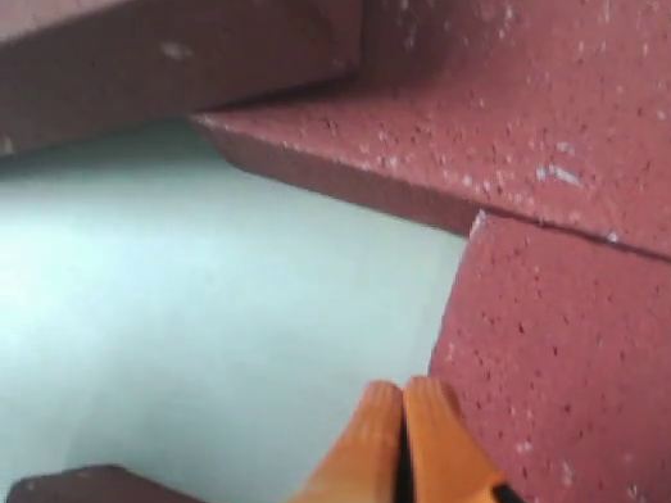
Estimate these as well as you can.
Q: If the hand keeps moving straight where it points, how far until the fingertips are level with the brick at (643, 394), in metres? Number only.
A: 0.052
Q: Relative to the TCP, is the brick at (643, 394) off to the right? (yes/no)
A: Yes.
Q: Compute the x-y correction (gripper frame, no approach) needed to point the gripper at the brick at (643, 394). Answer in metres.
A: right: 0.067 / down: 0.027
